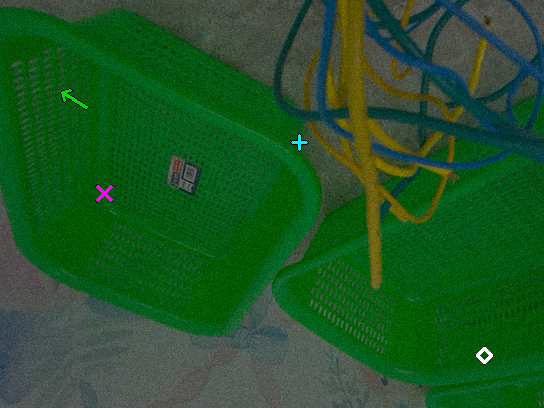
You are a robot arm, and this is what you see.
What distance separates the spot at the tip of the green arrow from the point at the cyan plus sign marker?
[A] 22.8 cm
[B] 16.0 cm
A
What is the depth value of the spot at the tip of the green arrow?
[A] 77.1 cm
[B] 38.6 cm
B
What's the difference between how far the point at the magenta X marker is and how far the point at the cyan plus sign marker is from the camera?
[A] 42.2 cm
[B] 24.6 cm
B
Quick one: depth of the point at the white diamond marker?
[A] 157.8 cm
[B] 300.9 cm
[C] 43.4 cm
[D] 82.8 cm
C
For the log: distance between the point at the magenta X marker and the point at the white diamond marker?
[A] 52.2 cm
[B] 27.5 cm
A
